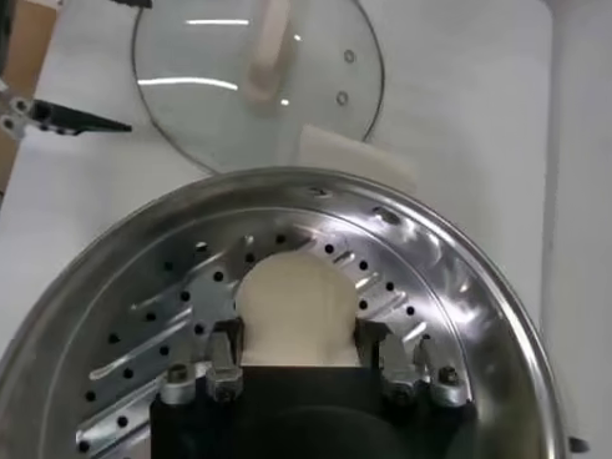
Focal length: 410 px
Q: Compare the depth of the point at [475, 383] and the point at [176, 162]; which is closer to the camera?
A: The point at [475, 383].
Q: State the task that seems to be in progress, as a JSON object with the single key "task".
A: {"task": "placing or picking up a pale rounded item in a steamer tray"}
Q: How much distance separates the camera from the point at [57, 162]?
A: 38.7 cm.
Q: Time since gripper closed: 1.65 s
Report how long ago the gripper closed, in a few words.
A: 1.65 seconds ago
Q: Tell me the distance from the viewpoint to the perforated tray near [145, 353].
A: 24.6 cm.
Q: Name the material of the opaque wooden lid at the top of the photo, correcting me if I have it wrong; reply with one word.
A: Glass
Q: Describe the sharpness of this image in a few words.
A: Slightly soft and low-resolution
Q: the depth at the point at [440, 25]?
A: 52.2 cm.
